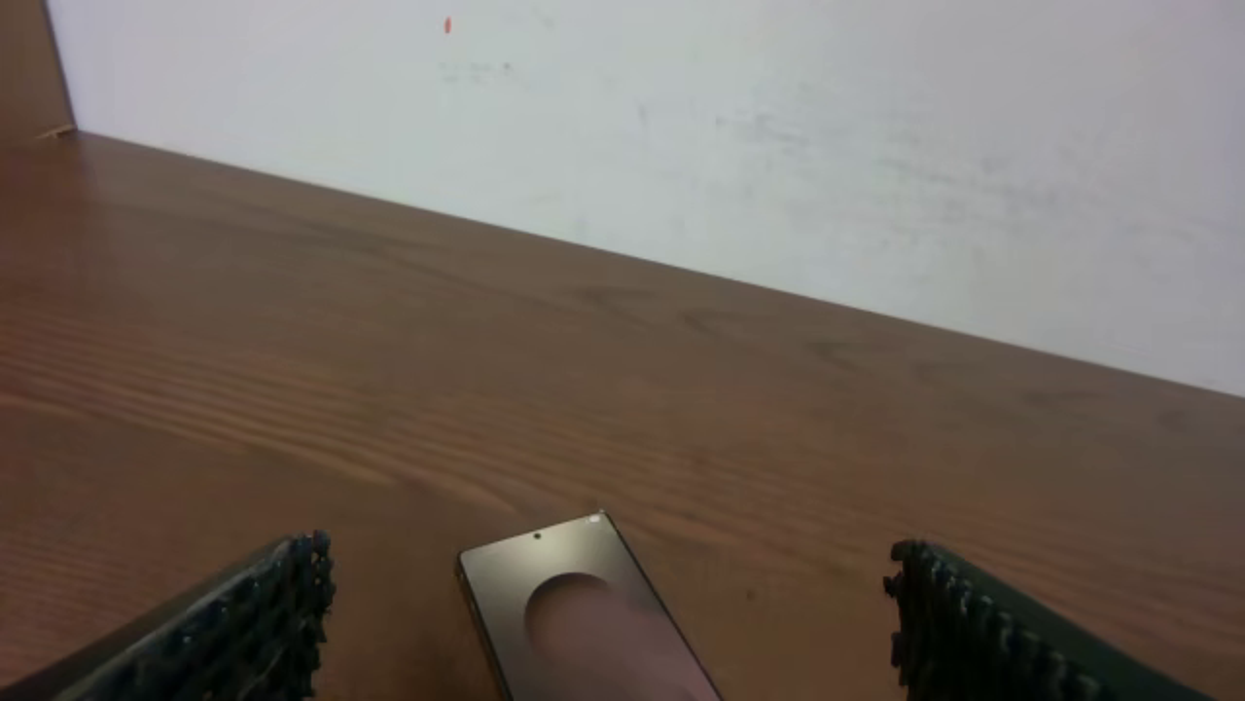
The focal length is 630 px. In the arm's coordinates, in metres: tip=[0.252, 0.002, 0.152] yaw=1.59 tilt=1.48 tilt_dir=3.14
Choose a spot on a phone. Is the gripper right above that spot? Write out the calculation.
Phone: pixel (586, 643)
Spot straight below the gripper: below the image
Gap right in the image ≈ 0.018 m
Gap up in the image ≈ 0.096 m
Image right, in the arm's axes = (cos(yaw), sin(yaw)) = (cos(1.59), sin(1.59)) = (-0.019, 1.000)
Image up, in the arm's axes = (-sin(yaw), cos(yaw)) = (-1.000, -0.019)
Move = gap right × image right + gap up × image up = 0.018 × (-0.019, 1.000) + 0.096 × (-1.000, -0.019) = (-0.096, 0.016) m
Goal = tip + move = (0.252, 0.002) + (-0.096, 0.016) = (0.156, 0.018) m
Distance to move = √((-0.096)² + 0.016²) = 0.097 m
Lined up (within 0.02 m)? 0.097 ≥ 0.02, so no
